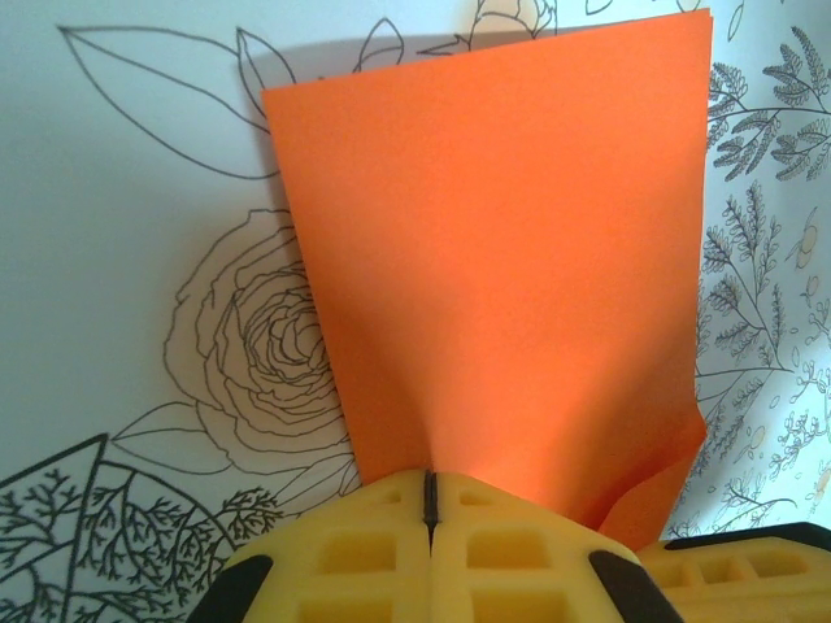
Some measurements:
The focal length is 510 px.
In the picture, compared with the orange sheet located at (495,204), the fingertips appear lower.
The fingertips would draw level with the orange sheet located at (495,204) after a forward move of 13 mm.
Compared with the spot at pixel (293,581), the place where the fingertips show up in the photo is higher.
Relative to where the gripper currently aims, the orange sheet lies 10 mm to the right and 52 mm up.
